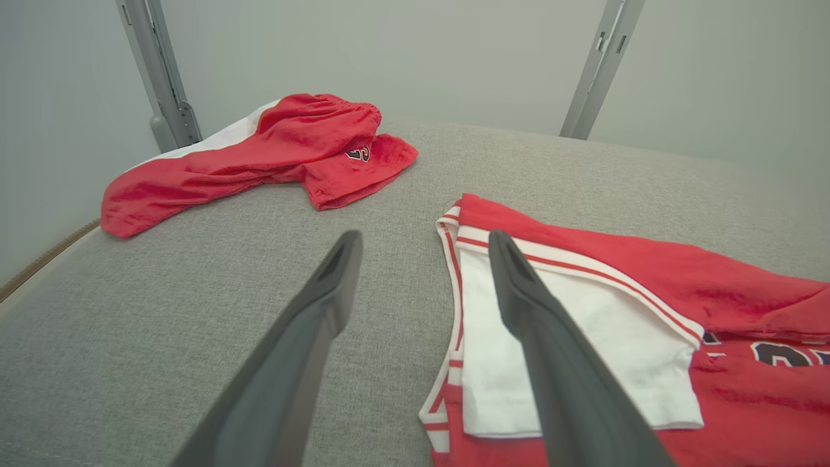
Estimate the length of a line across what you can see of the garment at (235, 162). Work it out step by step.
Physical size ~ 27.9 cm
Opposite edges: (116, 179), (401, 139)
Size in pixels = sqrt((401 - 116)**2 + (179 - 139)**2) = 288 px
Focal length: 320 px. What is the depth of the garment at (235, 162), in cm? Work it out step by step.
Depth = focal length * physical size / size in pixels = 320 * 27.9 / 288 = 31.0 cm
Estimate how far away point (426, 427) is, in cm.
16.6
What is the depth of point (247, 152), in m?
0.319
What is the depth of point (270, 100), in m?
0.792
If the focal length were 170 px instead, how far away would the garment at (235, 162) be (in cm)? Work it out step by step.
Depth = focal length * physical size / size in pixels = 170 * 27.9 / 288 = 16.5 cm
